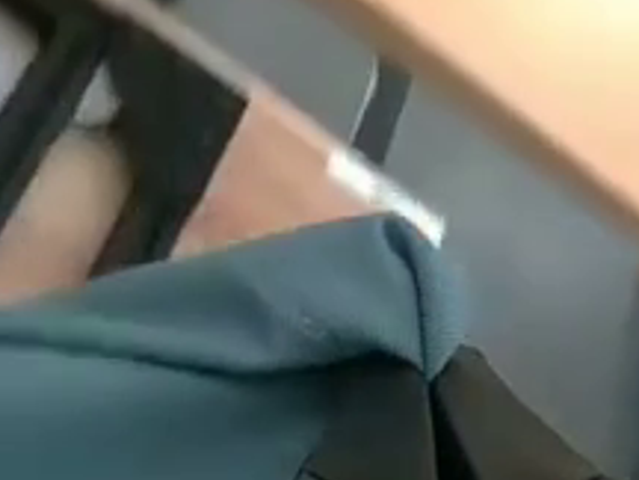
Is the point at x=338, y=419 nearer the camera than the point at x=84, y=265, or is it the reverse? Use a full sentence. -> Comparing how far the point at x=338, y=419 and the point at x=84, y=265 are from the camera, the nearer is the point at x=338, y=419.
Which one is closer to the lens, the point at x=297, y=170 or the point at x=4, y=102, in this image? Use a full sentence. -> Measured from the camera, the closer of the point at x=297, y=170 and the point at x=4, y=102 is the point at x=4, y=102.
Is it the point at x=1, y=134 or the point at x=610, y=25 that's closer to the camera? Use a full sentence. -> Of the point at x=1, y=134 and the point at x=610, y=25, the one in front from the camera's view is the point at x=1, y=134.
